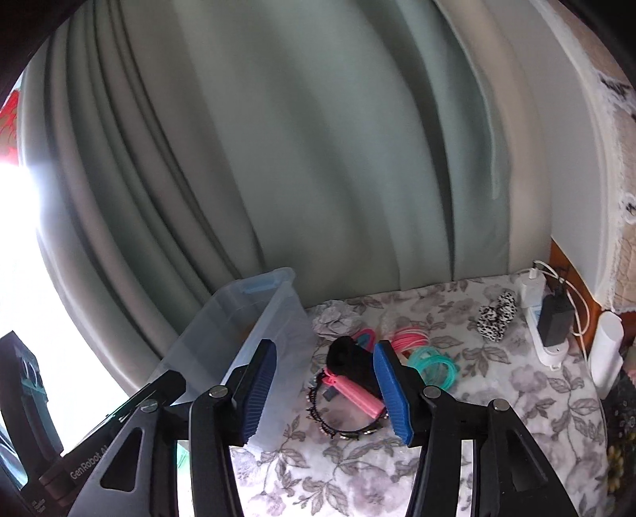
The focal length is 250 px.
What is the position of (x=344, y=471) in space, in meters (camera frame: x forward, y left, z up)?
(0.249, -0.030, -0.252)

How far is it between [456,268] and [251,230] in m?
0.426

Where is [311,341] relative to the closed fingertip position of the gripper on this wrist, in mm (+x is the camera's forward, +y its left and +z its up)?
(336, 22, -84)

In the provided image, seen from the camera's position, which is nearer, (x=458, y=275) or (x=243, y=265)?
(x=458, y=275)

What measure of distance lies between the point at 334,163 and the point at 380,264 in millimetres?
213

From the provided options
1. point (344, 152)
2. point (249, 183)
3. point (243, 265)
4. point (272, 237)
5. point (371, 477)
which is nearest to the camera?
point (371, 477)

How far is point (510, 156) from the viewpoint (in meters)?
0.280

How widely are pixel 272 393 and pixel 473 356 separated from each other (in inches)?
12.24

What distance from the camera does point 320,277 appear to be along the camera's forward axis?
513mm

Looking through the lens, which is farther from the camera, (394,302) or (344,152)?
(394,302)

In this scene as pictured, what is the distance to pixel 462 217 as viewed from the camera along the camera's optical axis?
1.133ft

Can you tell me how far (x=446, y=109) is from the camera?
240mm

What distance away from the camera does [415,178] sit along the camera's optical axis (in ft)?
1.054

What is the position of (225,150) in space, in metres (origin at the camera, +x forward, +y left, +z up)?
(0.366, 0.171, 0.230)

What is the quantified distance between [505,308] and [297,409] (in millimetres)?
373

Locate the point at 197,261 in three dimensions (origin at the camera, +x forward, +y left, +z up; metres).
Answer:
(0.512, 0.288, 0.044)

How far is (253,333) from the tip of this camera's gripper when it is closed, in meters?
0.205

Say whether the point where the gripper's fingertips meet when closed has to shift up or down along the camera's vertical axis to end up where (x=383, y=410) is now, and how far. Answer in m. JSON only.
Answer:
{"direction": "down", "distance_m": 0.143}

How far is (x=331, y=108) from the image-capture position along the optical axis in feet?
0.971

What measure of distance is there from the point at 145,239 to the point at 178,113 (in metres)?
0.264

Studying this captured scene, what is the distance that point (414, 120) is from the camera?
26.7cm

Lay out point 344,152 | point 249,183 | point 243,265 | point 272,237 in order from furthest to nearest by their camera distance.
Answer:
point 243,265, point 272,237, point 249,183, point 344,152

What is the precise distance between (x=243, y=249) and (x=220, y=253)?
0.068 metres

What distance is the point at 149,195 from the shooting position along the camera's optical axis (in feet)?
1.332

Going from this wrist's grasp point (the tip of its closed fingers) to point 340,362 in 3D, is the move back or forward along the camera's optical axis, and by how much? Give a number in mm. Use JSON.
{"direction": "forward", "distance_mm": 192}

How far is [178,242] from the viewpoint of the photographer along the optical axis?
480mm

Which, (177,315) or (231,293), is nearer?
(177,315)
